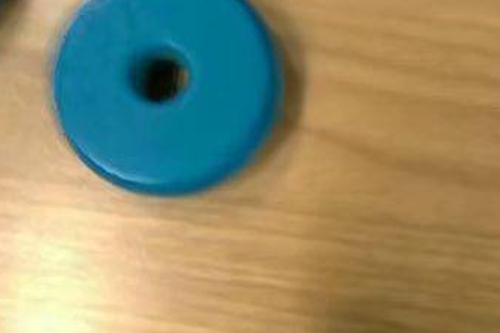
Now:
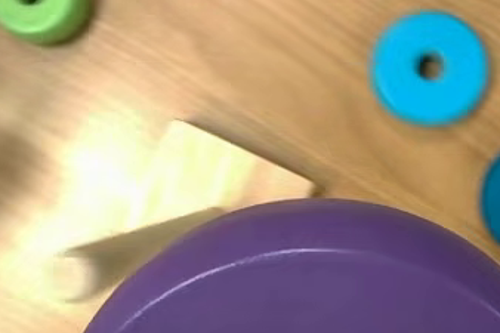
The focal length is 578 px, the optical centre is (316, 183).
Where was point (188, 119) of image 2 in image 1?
out of view
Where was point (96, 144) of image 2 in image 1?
out of view
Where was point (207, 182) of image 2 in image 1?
out of view
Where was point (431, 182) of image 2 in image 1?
out of view
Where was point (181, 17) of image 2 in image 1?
out of view
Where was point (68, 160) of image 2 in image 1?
out of view
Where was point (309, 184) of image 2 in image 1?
out of view
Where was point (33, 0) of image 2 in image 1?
out of view
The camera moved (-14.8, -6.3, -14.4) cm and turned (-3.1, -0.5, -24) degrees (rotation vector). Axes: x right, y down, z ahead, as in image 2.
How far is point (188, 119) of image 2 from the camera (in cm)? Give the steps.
Match in image 1: out of view, so can't triangulate
Depth ≈ 32.6 cm
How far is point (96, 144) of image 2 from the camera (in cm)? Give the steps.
Match in image 1: out of view, so can't triangulate
Depth ≈ 32.8 cm
